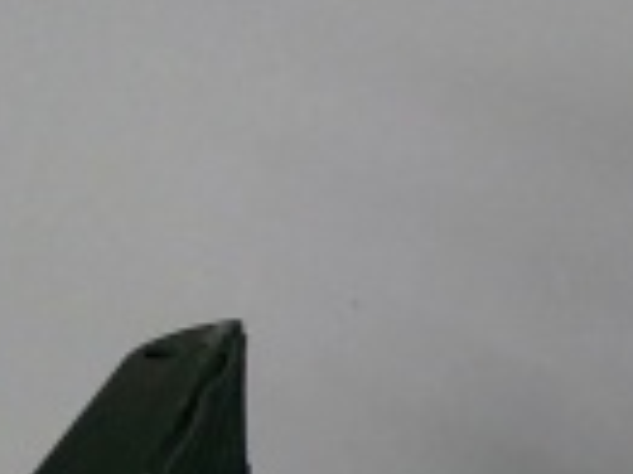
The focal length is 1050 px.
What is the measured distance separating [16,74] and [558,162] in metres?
0.134

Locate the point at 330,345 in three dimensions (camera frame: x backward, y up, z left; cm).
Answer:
(-18.1, -1.9, -0.3)

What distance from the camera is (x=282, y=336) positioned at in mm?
186

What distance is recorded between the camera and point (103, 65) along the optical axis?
243 mm

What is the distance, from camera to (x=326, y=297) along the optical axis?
186 millimetres

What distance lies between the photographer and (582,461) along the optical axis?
0.152 m

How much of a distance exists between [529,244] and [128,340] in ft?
0.254

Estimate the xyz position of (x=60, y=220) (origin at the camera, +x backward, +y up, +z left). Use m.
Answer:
(-0.224, 0.003, 0.052)

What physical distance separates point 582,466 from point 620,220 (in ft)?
0.139

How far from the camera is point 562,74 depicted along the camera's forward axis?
0.621 ft

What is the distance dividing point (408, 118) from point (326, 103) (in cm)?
1.9

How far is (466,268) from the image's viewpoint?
178 millimetres

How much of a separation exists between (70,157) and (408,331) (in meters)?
0.094

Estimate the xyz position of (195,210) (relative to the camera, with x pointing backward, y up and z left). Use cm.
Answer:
(-21.0, 0.5, 2.3)

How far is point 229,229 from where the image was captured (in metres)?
0.204

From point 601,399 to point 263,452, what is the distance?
5.7cm

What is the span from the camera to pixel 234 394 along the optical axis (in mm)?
98

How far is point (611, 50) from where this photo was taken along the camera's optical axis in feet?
0.615
